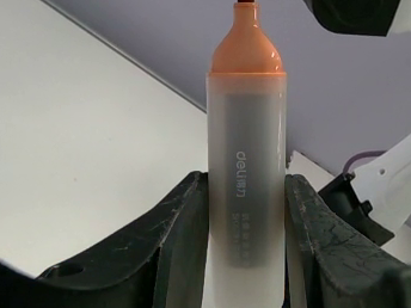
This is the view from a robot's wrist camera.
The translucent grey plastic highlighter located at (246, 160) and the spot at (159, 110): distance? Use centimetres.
57.1 cm
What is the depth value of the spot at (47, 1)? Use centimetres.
76.3 cm
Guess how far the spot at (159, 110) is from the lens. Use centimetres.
70.1 cm
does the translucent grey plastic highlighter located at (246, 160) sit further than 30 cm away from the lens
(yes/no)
no
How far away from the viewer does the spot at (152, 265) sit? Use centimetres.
8.0 cm
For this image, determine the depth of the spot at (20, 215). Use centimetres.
44.9 cm
